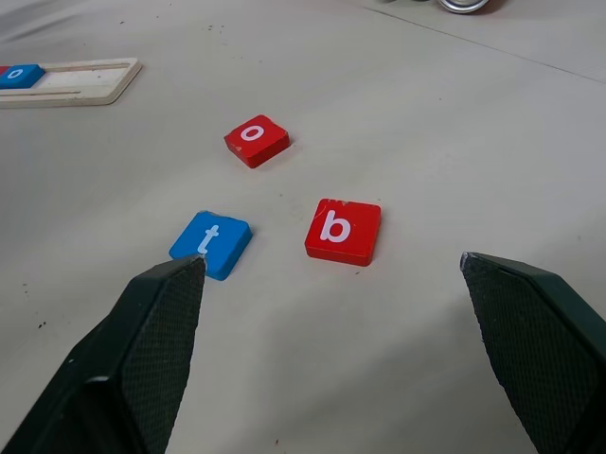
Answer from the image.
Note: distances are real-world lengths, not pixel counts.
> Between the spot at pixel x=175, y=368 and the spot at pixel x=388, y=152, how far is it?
169 mm
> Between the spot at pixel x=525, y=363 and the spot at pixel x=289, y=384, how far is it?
86 mm
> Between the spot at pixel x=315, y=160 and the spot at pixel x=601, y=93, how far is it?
167 mm
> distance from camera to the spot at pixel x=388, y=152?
210 mm
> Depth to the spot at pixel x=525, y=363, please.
74 mm
